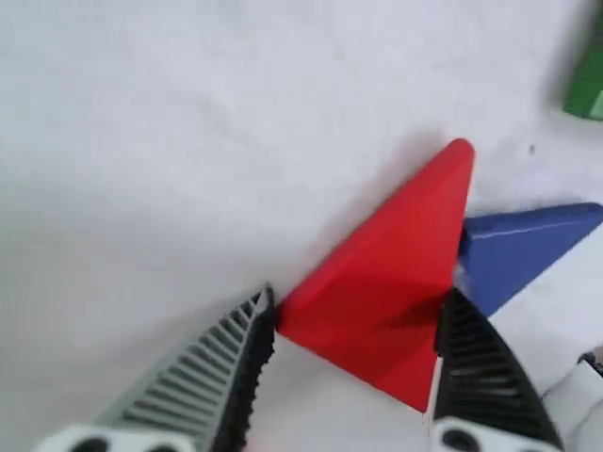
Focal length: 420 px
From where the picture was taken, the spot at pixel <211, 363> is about 9.4 cm away.
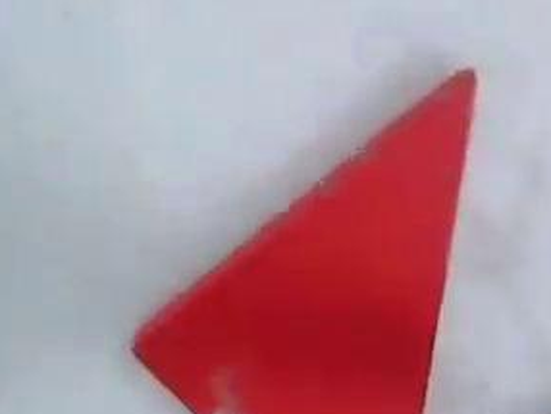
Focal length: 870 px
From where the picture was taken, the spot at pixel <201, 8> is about 13.1 cm away.
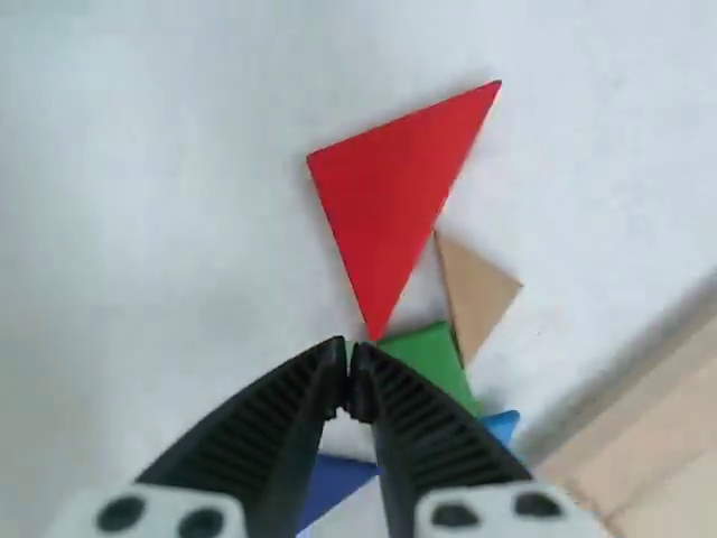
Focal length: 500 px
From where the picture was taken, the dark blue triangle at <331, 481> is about 18.2 cm away.
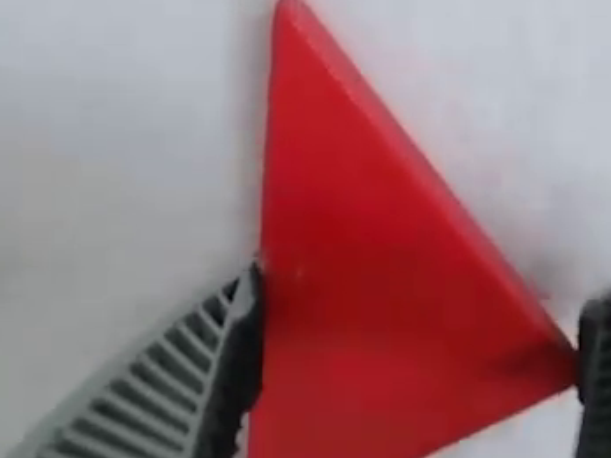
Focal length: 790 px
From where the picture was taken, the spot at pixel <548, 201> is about 12.4 cm away.
